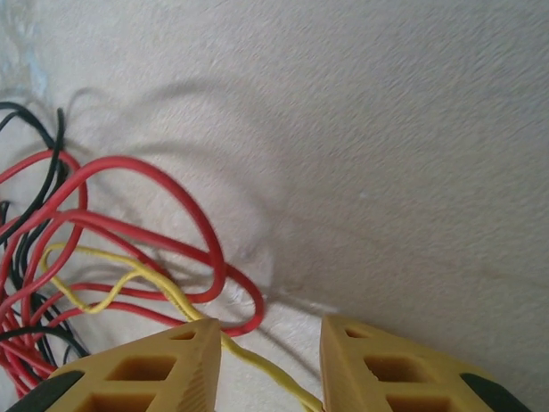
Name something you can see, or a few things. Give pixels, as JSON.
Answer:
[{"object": "thin yellow cable", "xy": [269, 369]}]

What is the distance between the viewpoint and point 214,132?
9.9cm

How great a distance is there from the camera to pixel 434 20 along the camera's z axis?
2.51 inches

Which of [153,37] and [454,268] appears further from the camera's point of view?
[153,37]

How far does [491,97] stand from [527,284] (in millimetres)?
37

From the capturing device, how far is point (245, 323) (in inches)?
4.55

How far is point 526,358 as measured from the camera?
2.86 inches

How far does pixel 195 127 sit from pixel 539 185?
3.25 inches

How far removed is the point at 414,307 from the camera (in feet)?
0.270

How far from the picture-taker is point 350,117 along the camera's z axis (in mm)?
77

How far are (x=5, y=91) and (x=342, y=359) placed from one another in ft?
0.595

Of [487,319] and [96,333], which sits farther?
[96,333]

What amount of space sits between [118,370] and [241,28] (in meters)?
0.080

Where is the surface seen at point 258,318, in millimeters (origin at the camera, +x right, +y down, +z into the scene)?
(-5, 35, 108)

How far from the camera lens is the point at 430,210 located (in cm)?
7.4

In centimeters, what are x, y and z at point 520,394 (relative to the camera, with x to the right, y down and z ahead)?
(5.3, 4.0, 7.6)

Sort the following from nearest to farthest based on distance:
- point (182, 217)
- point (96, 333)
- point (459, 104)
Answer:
point (459, 104)
point (182, 217)
point (96, 333)

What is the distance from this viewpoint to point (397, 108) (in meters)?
0.072
